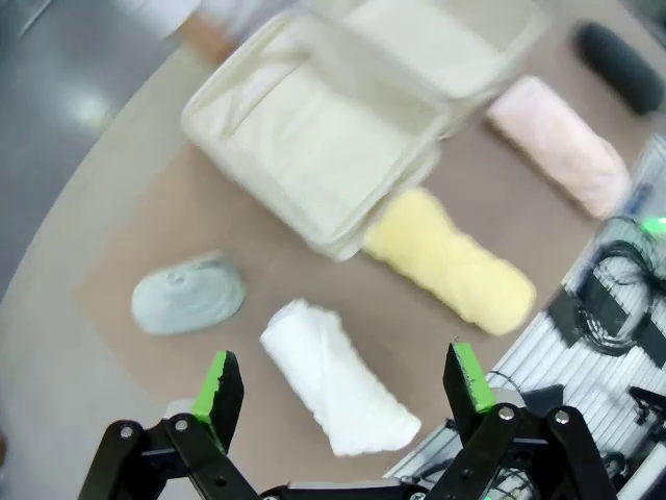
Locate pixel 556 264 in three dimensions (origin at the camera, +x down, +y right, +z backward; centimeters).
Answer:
(1.4, 33.8, -50.3)

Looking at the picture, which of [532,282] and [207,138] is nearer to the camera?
[207,138]

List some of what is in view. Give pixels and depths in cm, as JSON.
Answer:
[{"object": "white roll", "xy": [333, 374], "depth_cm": 44.8}]

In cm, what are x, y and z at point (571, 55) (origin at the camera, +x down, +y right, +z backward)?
(-35.8, 43.0, -51.5)

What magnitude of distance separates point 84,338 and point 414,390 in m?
1.61

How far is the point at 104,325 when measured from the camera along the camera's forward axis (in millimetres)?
569

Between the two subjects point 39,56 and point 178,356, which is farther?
point 39,56

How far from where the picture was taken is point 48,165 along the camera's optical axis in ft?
5.17

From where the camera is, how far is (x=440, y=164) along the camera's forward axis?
1.738ft

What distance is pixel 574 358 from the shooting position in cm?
62.3

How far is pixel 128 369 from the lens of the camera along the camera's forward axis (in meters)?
0.56

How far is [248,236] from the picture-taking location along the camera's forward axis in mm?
551

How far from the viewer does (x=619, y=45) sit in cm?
43.8

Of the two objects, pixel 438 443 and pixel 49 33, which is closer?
pixel 438 443

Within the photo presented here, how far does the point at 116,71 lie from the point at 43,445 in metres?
2.08

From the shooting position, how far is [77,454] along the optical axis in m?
1.42

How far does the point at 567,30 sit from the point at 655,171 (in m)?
0.39

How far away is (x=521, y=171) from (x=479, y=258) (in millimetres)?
186
